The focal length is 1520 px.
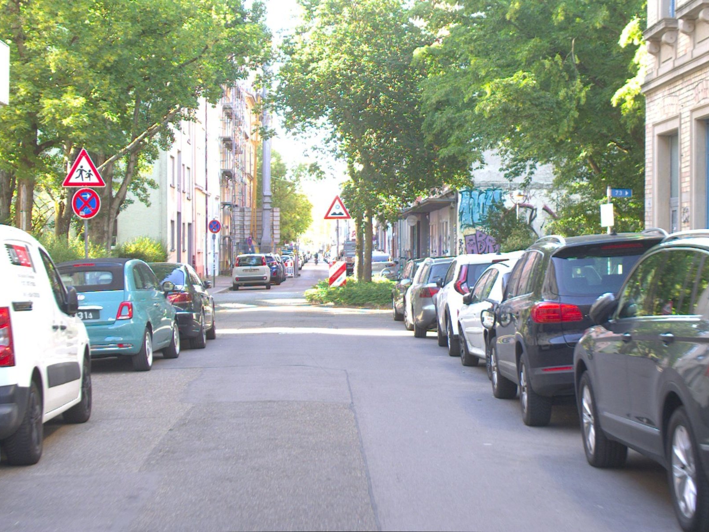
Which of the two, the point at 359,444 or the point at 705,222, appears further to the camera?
the point at 705,222

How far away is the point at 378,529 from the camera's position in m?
8.64

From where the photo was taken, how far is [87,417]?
1349 centimetres

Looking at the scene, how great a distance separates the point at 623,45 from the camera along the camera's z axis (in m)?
30.9

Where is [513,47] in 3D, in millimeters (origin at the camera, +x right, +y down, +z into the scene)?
(3332, -4525, 31732)

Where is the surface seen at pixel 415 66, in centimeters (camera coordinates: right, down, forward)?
(172, -556, 4265)

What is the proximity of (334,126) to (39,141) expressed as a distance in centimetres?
1300

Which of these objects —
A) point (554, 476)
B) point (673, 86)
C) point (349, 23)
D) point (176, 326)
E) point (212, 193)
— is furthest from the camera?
point (212, 193)

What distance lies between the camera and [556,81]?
30.5 m

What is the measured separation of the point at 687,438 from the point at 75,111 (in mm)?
25025

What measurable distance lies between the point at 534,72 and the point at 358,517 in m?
23.0

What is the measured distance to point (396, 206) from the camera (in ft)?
146

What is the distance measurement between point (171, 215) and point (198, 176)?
9.12m

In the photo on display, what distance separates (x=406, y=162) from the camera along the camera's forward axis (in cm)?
4434

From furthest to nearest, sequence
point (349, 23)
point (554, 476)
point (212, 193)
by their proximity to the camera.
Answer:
1. point (212, 193)
2. point (349, 23)
3. point (554, 476)

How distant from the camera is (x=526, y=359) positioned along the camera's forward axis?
46.0ft

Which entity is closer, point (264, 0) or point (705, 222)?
point (705, 222)

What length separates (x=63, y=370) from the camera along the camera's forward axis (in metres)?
11.7

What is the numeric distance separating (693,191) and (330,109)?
22584mm

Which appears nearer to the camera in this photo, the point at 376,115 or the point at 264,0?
the point at 376,115

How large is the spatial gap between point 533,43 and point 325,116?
13541 mm

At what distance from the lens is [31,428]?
34.9ft

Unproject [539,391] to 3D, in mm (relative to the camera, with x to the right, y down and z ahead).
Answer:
(1624, 1093, 13378)
